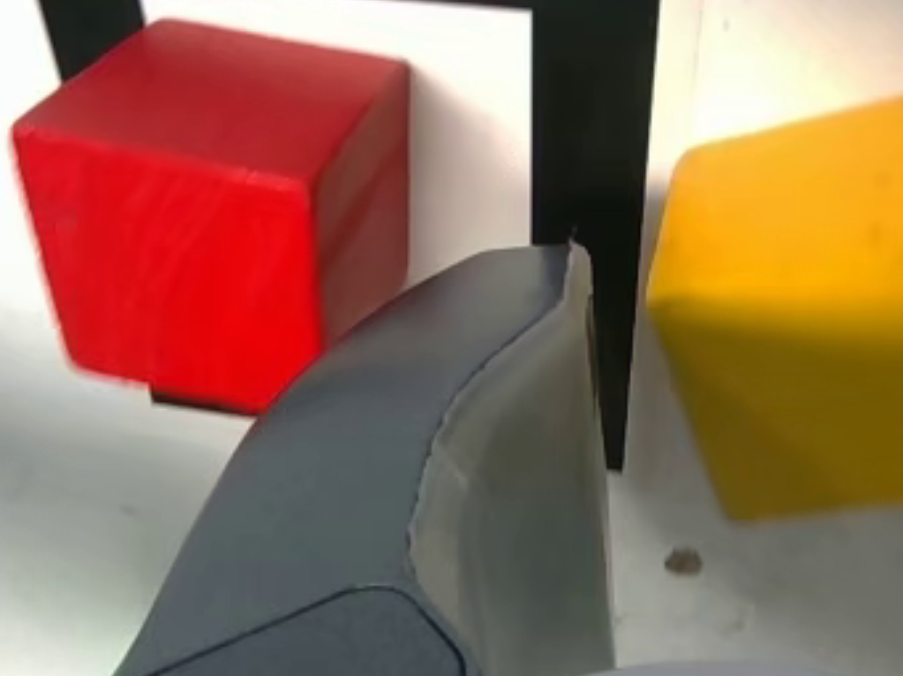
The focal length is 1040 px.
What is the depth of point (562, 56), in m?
0.151
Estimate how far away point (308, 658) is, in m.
0.071
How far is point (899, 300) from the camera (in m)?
0.115
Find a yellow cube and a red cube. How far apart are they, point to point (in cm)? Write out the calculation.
Yellow cube: at (824, 298), depth ≈ 11.8 cm
Red cube: at (218, 176), depth ≈ 12.6 cm
Gap in the image plane ≈ 7.4 cm
Depth gap = 12.6 − 11.8 = 0.8 cm
Straight-line distance = √(gap in the image plane² + depth gap²) = √(7.4² + 0.8²) = 7.4 cm
